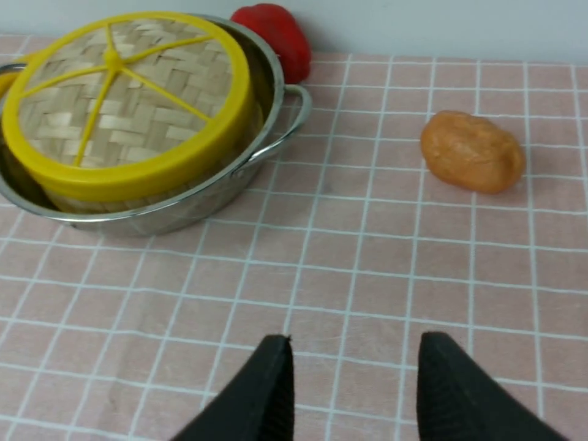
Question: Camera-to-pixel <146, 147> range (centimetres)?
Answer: 47.0

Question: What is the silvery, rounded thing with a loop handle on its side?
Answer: It looks like a metal pot or pan.

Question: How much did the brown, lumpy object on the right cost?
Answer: I can't tell its price from a photo.

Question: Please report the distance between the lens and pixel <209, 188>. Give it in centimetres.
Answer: 47.1

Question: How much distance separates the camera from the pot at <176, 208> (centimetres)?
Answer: 47.6

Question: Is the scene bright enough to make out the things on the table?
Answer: Yes, the scene is lit well enough to see the things on the table clearly.

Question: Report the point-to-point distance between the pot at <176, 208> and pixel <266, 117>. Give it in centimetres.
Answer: 12.9

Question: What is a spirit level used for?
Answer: It is used to check whether a surface is level or upright.

